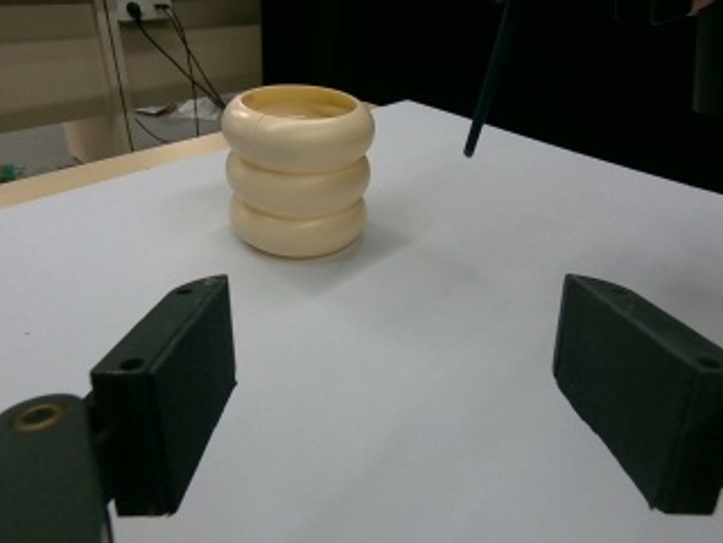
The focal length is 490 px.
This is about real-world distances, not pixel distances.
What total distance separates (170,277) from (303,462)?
16.5 cm

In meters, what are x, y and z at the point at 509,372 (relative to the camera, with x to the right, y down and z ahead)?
(0.083, 0.056, 0.275)

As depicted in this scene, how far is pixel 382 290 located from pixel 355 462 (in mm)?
133

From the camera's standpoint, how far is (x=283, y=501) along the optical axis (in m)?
0.202

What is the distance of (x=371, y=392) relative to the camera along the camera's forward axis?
0.254 m

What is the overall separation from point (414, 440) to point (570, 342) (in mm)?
150

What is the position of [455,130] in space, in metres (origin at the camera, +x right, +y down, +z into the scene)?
(0.119, -0.180, 0.625)

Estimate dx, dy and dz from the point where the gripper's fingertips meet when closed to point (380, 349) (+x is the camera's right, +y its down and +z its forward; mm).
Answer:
(2, 37, 168)

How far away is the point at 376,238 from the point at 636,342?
0.309m

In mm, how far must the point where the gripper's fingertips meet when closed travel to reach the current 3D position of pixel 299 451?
137

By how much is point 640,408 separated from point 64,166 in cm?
237.8

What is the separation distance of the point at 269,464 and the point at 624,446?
16.7 cm

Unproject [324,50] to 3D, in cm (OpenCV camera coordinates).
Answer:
(-10.4, -61.9, 137.1)

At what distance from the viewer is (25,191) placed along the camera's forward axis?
449 millimetres

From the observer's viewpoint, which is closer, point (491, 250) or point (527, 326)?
point (527, 326)

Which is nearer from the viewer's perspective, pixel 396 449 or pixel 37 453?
pixel 37 453

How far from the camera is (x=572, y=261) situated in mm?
380

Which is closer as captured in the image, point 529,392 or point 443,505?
point 443,505

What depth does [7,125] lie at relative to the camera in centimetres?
140.4

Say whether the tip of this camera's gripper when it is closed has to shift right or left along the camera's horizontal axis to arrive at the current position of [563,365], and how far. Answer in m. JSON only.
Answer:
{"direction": "right", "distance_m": 0.034}

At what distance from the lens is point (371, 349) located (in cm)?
28.1

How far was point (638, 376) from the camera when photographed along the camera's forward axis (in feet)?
0.260

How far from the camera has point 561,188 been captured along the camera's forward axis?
0.492 metres

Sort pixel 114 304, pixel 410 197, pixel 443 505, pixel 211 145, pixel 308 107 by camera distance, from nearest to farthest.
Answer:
pixel 443 505 → pixel 114 304 → pixel 308 107 → pixel 410 197 → pixel 211 145

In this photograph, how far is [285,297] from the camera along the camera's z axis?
1.032ft

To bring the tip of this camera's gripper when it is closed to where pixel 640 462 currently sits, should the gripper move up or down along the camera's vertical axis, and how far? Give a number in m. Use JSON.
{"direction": "down", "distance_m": 0.023}

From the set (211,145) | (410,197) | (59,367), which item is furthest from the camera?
(211,145)
